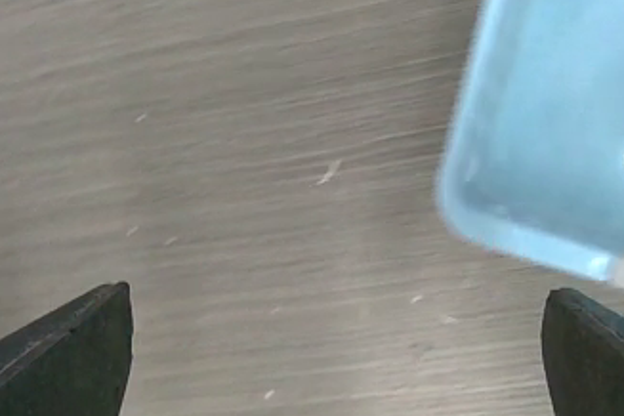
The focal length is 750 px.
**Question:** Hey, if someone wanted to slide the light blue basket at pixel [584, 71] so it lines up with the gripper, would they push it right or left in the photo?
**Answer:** left

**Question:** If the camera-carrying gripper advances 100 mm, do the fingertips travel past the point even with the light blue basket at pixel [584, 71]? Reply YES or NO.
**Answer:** NO

